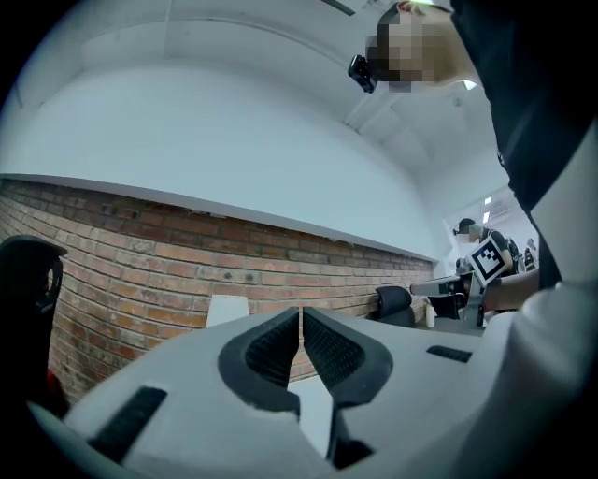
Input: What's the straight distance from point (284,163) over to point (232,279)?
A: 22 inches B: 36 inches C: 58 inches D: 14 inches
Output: A
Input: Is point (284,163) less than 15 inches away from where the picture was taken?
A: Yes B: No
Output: B
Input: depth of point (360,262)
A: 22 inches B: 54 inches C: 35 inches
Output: C
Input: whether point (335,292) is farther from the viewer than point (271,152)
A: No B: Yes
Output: B
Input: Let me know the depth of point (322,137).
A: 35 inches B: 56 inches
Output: A
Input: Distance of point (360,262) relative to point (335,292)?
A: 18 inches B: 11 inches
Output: B
